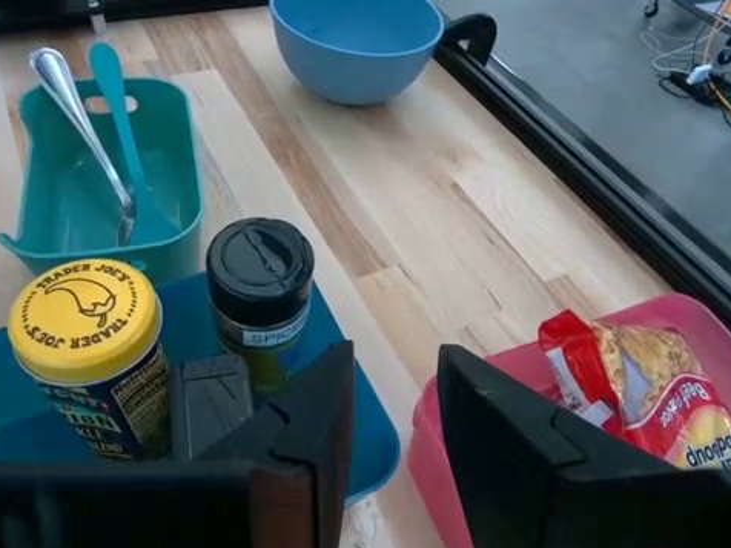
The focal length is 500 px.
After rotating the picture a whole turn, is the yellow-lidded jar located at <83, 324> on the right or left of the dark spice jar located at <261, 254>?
left

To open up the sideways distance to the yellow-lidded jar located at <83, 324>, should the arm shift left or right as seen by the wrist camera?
right

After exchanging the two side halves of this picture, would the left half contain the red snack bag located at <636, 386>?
yes

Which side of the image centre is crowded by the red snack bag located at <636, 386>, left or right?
right

